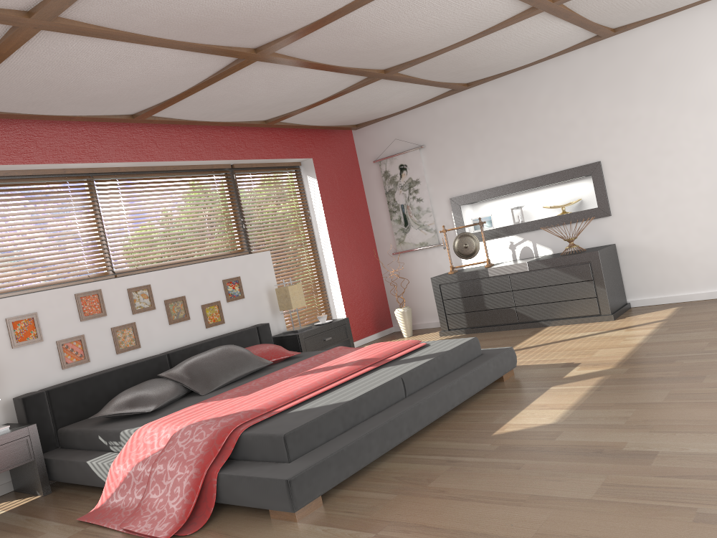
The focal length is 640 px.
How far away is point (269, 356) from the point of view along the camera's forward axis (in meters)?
4.84

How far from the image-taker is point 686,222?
545 centimetres

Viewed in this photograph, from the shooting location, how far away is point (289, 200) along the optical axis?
6816mm

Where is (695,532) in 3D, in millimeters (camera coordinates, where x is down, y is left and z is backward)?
(784, -1002, -1888)

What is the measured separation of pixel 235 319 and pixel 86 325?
1355 mm

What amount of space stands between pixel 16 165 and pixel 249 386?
2.29 m

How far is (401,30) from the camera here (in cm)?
399

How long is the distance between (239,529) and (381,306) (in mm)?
4861

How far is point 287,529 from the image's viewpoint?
2.54 metres

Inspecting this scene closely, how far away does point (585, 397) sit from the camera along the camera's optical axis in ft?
11.3

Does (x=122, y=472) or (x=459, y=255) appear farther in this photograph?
(x=459, y=255)

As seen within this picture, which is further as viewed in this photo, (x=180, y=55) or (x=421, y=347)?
(x=421, y=347)

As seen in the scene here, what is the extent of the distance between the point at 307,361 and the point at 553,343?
1.97 meters

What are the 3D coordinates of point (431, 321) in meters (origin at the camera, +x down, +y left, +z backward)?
(0.59, -0.83, -7.18)

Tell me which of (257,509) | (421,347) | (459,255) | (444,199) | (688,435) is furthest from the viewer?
(444,199)

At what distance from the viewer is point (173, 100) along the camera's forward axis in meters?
4.60

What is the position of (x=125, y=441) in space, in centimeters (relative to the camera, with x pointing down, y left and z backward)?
(97, 131, -357)

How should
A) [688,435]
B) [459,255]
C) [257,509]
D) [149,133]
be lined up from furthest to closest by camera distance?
[459,255], [149,133], [257,509], [688,435]

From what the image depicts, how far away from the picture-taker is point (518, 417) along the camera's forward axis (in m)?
3.33

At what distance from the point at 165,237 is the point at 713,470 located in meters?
4.47

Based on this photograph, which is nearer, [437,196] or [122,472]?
[122,472]

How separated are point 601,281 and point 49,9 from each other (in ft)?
14.7

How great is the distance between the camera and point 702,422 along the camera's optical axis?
2.73m
